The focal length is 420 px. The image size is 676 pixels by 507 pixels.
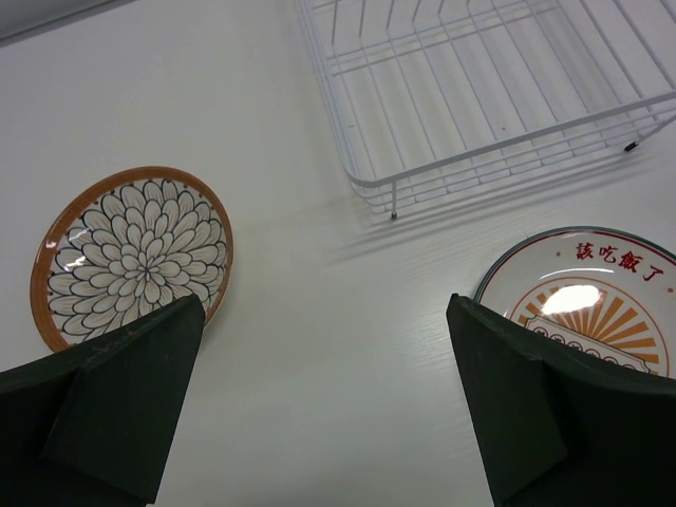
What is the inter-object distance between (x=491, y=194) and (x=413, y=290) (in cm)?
12.1

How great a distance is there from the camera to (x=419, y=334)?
1.178 feet

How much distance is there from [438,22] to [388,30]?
59 millimetres

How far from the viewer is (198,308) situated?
148mm

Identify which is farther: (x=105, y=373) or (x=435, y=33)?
(x=435, y=33)

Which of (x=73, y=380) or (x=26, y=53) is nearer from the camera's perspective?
(x=73, y=380)

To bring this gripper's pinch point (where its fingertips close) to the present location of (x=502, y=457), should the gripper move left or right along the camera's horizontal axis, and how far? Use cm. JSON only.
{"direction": "right", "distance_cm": 4.7}

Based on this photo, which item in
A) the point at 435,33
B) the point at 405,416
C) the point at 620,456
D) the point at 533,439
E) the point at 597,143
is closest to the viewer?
the point at 620,456

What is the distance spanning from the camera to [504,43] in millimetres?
450

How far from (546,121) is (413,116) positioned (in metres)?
0.132

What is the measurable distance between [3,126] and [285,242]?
0.417 m

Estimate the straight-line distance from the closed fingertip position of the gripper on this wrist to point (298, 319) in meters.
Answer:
0.236

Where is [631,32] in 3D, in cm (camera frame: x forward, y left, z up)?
(43.4, -30.6, 23.4)

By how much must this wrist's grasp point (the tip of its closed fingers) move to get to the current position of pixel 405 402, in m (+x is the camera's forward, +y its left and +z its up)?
(0.193, -0.059, -0.105)

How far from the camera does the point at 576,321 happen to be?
0.342 metres

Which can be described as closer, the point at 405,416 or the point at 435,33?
the point at 405,416

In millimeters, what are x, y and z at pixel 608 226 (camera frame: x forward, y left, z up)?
(367, -239, 24)

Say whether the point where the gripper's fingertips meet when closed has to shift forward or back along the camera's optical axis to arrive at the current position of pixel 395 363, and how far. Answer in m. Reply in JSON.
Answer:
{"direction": "forward", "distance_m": 0.204}

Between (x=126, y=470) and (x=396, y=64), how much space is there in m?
0.463

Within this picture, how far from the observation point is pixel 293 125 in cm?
45.4

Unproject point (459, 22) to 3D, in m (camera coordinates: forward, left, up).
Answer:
(0.470, -0.135, 0.265)

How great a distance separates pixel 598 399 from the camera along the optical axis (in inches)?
2.52

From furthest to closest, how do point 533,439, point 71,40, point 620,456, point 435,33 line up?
point 71,40, point 435,33, point 533,439, point 620,456

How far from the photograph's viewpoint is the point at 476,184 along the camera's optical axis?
0.400m

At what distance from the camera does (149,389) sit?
0.109m

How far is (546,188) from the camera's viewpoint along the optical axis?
0.388m

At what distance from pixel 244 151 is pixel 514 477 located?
0.418m
